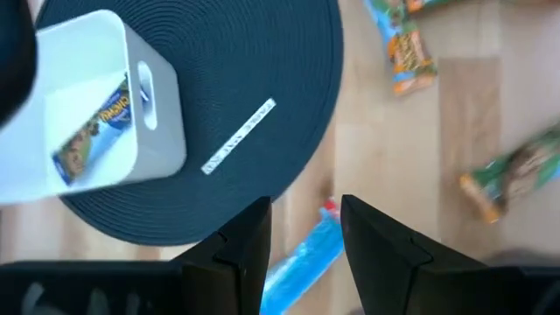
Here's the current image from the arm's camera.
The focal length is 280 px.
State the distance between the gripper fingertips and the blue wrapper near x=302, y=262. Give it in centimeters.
That's about 14.4 centimeters.
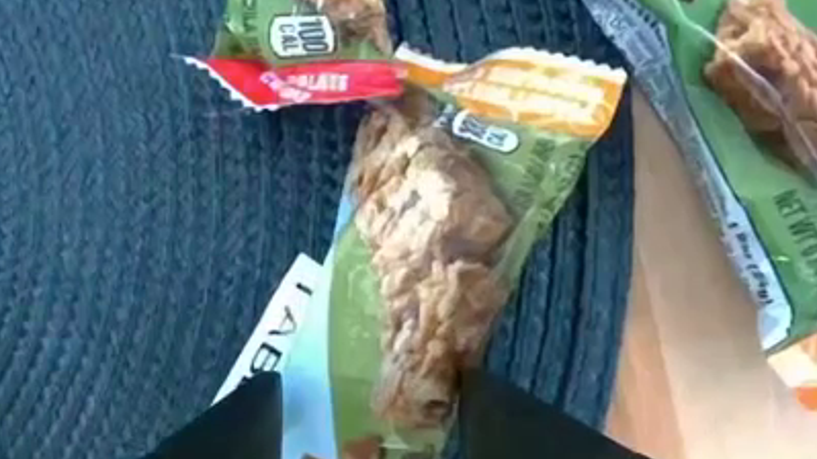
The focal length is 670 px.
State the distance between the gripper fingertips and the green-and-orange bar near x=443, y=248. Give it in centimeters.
That's about 2.8 centimeters.
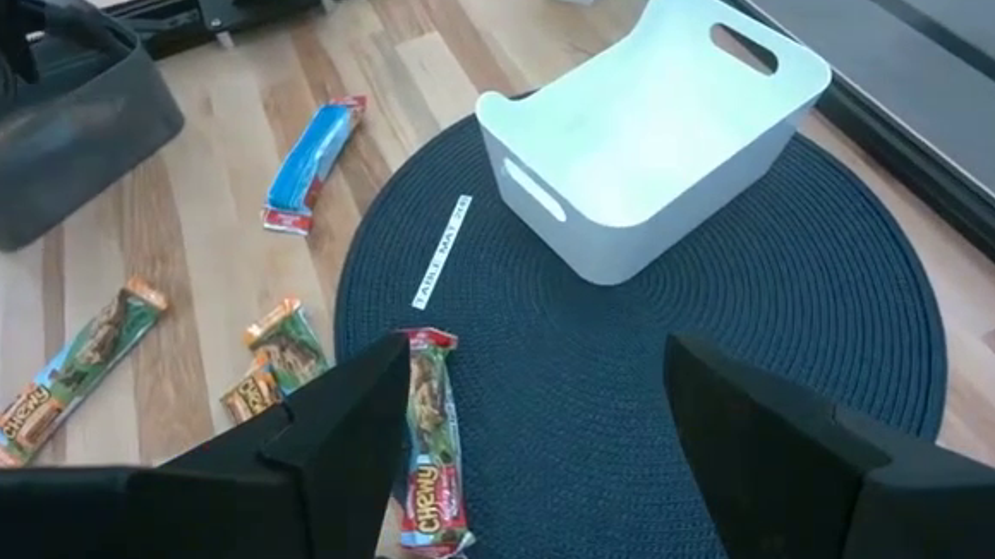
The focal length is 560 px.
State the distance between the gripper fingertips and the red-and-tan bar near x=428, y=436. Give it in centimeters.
That's about 21.7 centimeters.
